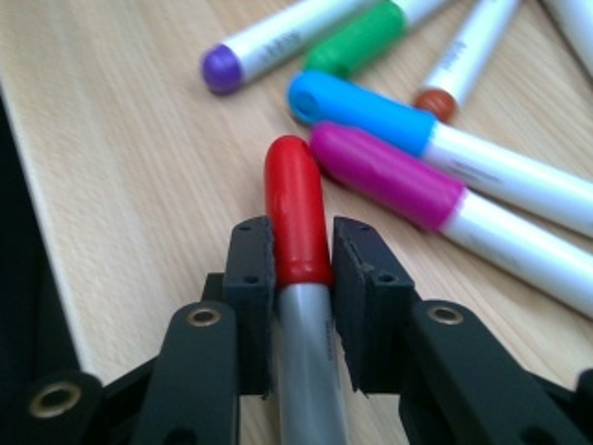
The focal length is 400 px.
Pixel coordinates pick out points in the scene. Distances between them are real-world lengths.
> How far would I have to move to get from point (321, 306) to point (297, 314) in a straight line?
0.005 m.
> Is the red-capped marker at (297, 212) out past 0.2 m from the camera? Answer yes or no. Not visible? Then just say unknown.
No.
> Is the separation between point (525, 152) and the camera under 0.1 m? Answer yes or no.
No.
